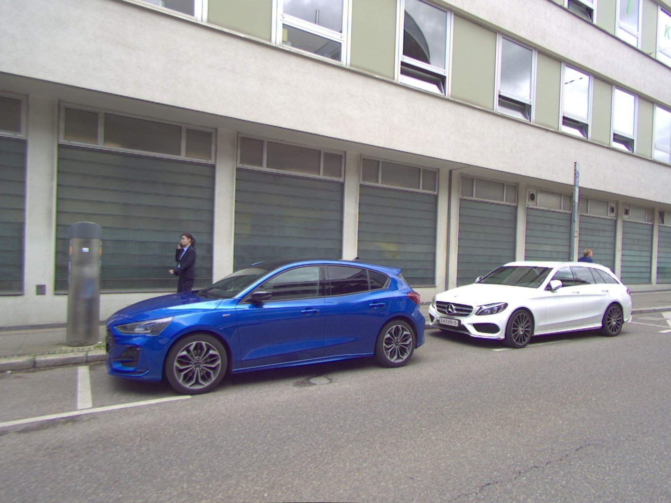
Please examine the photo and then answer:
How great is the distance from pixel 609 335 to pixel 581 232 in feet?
33.7

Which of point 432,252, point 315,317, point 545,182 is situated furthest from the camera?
point 545,182

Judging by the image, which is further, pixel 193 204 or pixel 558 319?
pixel 193 204

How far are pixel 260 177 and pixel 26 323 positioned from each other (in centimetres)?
526

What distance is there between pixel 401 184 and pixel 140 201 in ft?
22.8

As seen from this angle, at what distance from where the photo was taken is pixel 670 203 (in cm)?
1964

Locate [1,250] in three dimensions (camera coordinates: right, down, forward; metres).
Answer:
(-5.82, -0.02, 6.90)

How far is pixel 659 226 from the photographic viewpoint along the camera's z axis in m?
21.0

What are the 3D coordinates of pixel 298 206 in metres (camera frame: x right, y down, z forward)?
(-0.90, -1.04, 10.04)

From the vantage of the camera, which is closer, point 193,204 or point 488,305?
point 488,305

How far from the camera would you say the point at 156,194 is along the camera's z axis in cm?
823

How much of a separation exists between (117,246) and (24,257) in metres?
1.51

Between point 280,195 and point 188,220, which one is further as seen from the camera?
point 280,195

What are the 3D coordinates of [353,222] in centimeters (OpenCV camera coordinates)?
(46, -72, 1086)

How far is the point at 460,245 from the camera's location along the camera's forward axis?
13.4 meters

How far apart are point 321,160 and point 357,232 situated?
209 cm

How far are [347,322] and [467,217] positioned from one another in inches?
363

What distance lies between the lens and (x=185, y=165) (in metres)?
8.58

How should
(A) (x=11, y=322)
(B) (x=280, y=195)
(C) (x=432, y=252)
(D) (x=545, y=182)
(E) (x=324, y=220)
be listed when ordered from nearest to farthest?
(A) (x=11, y=322) < (B) (x=280, y=195) < (E) (x=324, y=220) < (C) (x=432, y=252) < (D) (x=545, y=182)

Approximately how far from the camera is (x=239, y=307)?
4.64m

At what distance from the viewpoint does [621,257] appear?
19000 mm

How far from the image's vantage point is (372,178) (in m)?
11.3

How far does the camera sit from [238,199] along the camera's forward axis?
9.23m
